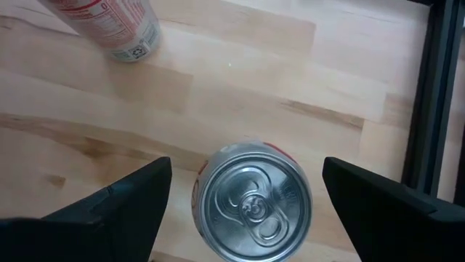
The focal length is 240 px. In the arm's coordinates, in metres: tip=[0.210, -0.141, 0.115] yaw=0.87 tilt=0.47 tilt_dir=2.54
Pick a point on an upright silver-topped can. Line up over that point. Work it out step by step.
Upright silver-topped can: at (250, 204)
Where the gripper would land: (253, 168)
Gap right in the image ≈ -0.001 m
Gap up in the image ≈ -0.017 m
Image right, in the arm's axes = (cos(yaw), sin(yaw)) = (cos(0.87), sin(0.87)) = (0.645, 0.764)
Image up, in the arm's axes = (-sin(yaw), cos(yaw)) = (-0.764, 0.645)
Move = gap right · image right + gap up · image up = -0.001 · (0.645, 0.764) + (-0.017) · (-0.764, 0.645) = (0.012, -0.012) m
New position = tip + move = (0.210, -0.141) + (0.012, -0.012) = (0.222, -0.153) m
Distance to move = √(0.012² + (-0.012)²) = 0.017 m
Lined up to begin with (within 0.02 m)? 0.017 < 0.02, so yes
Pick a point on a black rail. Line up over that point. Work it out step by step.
Black rail: at (429, 94)
Where the gripper would land: (253, 168)
Gap right in the image ≈ 0.179 m
Gap up in the image ≈ 0.066 m
Image right, in the arm's axes = (cos(yaw), sin(yaw)) = (cos(0.87), sin(0.87)) = (0.645, 0.764)
Image up, in the arm's axes = (-sin(yaw), cos(yaw)) = (-0.764, 0.645)
Move = gap right · image right + gap up · image up = 0.179 · (0.645, 0.764) + 0.066 · (-0.764, 0.645) = (0.065, 0.179) m
New position = tip + move = (0.210, -0.141) + (0.065, 0.179) = (0.275, 0.038) m
Distance to move = √(0.065² + 0.179²) = 0.190 m
Lined up to begin with (within 0.02 m)? 0.190 ≥ 0.02, so no
